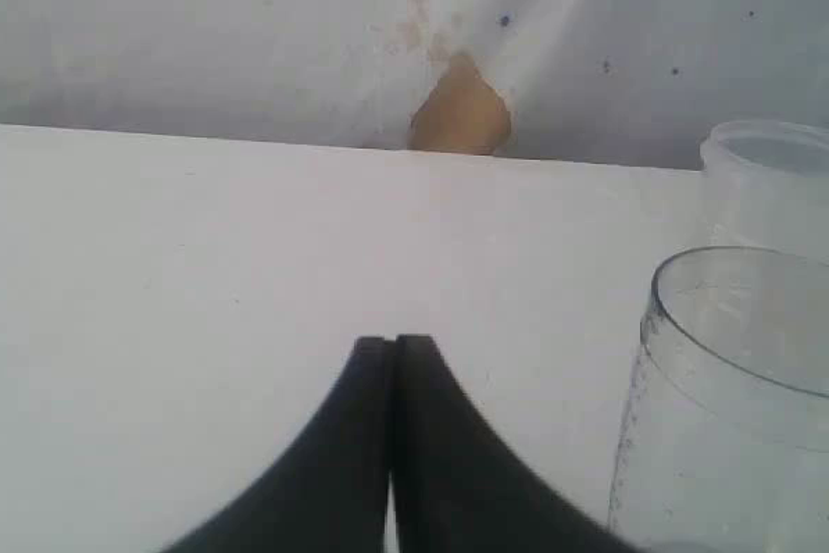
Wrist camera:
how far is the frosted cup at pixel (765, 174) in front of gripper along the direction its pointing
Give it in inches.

10.2 in

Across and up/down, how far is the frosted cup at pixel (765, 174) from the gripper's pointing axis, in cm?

right by 21.0 cm, down by 5.3 cm

